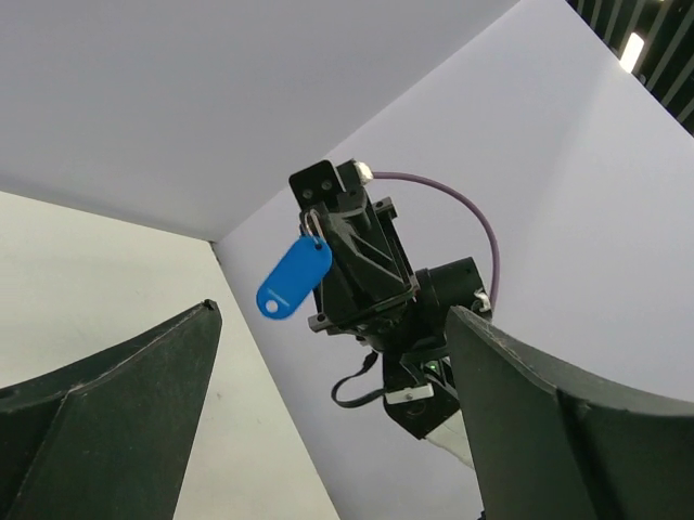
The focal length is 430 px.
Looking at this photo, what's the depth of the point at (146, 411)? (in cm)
Estimated at 9.7 centimeters.

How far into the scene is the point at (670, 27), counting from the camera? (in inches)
Close to 98.2 inches.

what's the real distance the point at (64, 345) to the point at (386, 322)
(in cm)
Close to 48.2 centimeters.

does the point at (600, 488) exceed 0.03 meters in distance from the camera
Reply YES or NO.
YES

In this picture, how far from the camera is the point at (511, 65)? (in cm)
Looks like 88.1 centimeters.

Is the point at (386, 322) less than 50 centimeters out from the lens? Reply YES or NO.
YES

